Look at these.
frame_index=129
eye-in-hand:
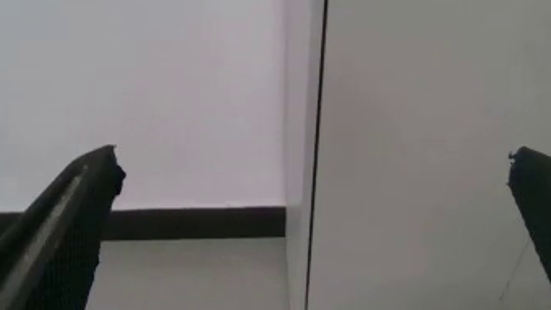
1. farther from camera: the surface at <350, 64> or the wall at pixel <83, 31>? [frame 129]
The wall at pixel <83, 31>
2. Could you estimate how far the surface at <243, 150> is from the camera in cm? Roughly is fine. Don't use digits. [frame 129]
Seventy-two centimetres
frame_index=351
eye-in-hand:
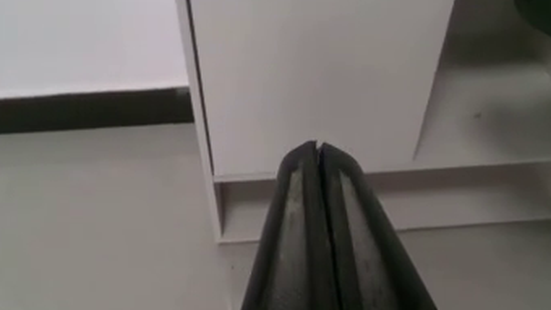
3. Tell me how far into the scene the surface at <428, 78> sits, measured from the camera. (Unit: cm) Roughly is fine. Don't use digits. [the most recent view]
Forty-nine centimetres
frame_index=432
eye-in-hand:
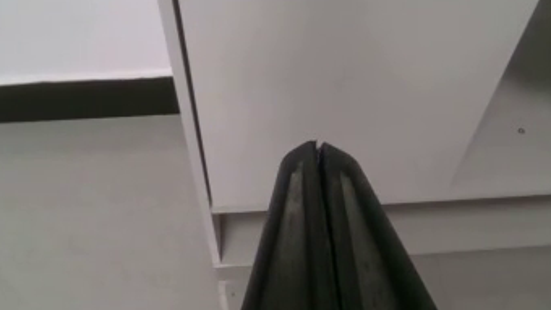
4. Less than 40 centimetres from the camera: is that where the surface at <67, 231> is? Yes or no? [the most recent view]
No
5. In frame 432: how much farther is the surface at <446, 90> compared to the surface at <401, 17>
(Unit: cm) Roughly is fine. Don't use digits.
Five centimetres
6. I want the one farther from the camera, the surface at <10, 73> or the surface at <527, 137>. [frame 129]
The surface at <10, 73>
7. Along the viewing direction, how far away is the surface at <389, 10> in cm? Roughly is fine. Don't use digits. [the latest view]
Thirty-two centimetres
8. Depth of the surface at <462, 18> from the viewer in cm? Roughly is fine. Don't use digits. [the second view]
Seventy centimetres
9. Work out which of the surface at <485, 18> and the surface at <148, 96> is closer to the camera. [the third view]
The surface at <485, 18>
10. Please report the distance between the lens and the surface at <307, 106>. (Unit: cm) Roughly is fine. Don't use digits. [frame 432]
Thirty-eight centimetres
